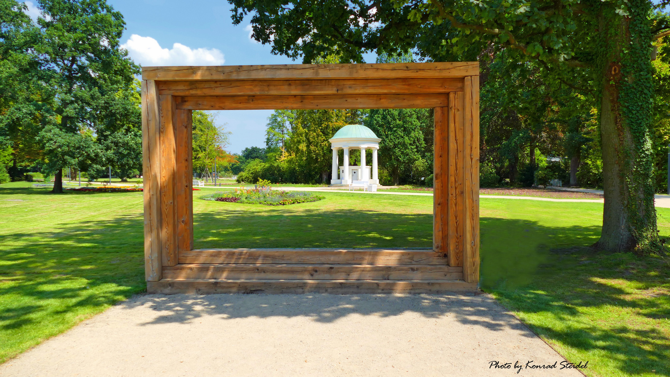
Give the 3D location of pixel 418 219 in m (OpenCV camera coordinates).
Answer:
(2.71, 1.01, 12.61)

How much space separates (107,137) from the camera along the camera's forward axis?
78.0 feet

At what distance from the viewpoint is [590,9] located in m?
7.07

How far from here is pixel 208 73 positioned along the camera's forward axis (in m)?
5.10

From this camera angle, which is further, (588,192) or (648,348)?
(588,192)

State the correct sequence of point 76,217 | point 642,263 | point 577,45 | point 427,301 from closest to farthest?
point 427,301, point 642,263, point 577,45, point 76,217

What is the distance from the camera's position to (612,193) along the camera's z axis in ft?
22.9

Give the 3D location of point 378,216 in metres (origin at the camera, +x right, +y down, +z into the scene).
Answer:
(1.51, 0.97, 13.41)

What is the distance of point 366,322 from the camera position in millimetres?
4141

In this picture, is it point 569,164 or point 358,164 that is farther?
point 358,164

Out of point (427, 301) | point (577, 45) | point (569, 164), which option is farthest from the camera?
point (569, 164)

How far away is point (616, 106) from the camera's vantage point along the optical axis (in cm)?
683

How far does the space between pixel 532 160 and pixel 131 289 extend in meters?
33.9

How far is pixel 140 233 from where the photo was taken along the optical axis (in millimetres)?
10039

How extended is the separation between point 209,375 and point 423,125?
38245 mm

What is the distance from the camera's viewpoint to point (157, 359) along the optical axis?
3291 millimetres

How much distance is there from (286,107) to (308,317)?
2927 millimetres

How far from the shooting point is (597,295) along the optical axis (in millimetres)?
5027

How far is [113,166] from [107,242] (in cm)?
1894

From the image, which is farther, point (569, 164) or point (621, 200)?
point (569, 164)

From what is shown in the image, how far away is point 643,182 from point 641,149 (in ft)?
1.88

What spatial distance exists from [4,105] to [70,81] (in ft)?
25.1

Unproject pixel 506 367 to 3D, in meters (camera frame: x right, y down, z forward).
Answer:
(1.39, 1.45, 3.14)
